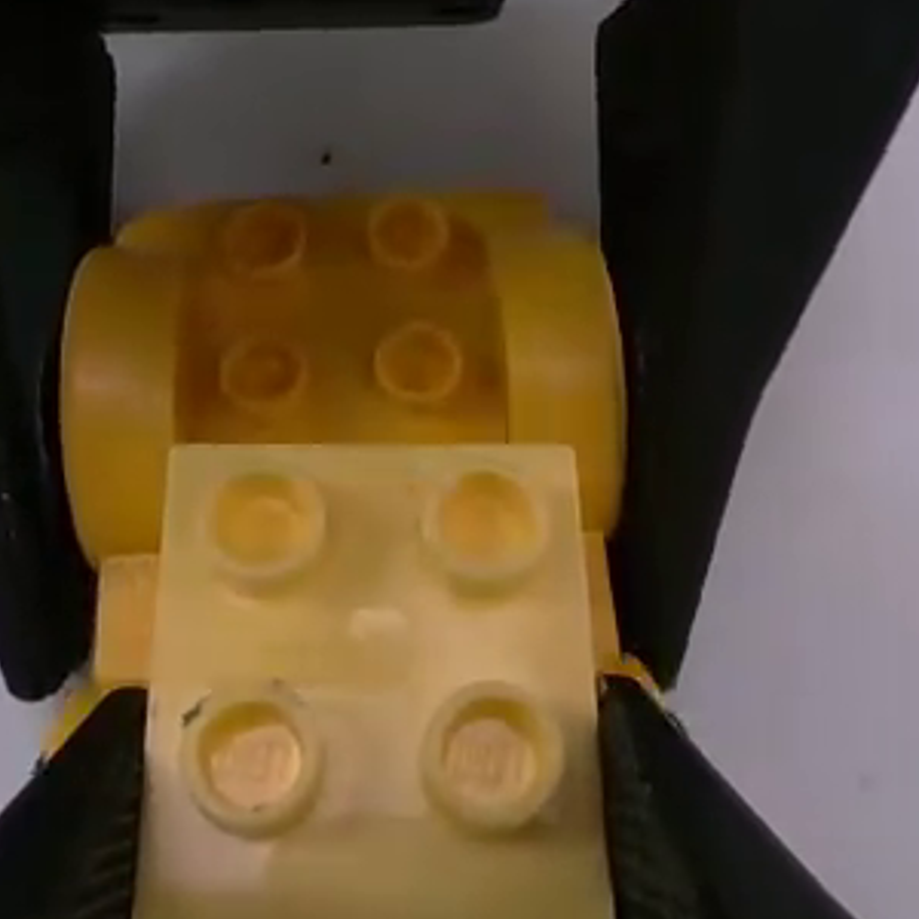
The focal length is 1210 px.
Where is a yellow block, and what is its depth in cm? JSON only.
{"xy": [375, 810], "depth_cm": 8.0}
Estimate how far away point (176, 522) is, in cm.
9.0
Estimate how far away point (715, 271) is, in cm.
10.0
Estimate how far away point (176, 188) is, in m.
0.16
